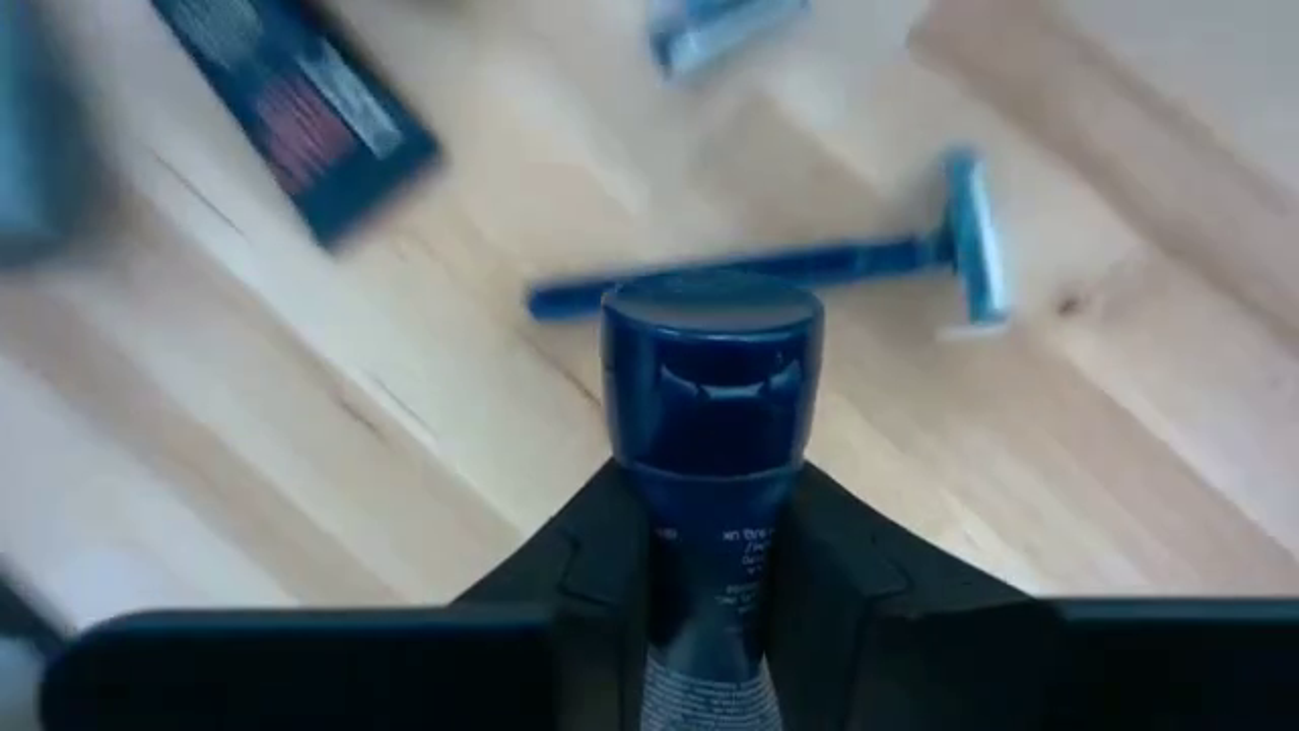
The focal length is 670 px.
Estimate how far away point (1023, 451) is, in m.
0.167
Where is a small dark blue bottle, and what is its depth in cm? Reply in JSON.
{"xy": [711, 344], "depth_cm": 7.4}
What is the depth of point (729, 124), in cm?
16.7
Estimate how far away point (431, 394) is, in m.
0.191
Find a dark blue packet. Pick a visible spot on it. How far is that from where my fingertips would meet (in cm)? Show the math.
Where the fingertips would meet: pixel (710, 477), depth ≈ 10.9 cm
Dark blue packet: pixel (346, 143), depth ≈ 18.0 cm
Ahead = object depth - fingertip depth = 18.0 - 10.9 = 7.1 cm
Right of the fingertips ≈ -9.3 cm
Down from the fingertips ≈ -7.9 cm
Straight-line distance = sqrt(ahead^2 + right^2 + down^2) = sqrt(7.1^2 + (-9.3)^2 + (-7.9)^2) = 14.1 cm
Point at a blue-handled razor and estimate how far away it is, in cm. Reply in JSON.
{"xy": [959, 246], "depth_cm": 15.3}
